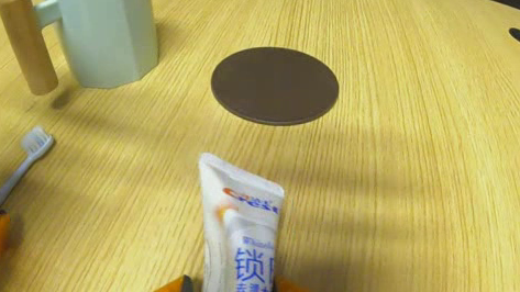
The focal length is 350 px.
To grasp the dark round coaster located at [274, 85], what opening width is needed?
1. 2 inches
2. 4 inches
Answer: 2
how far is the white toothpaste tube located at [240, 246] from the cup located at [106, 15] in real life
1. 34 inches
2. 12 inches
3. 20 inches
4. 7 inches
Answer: 4
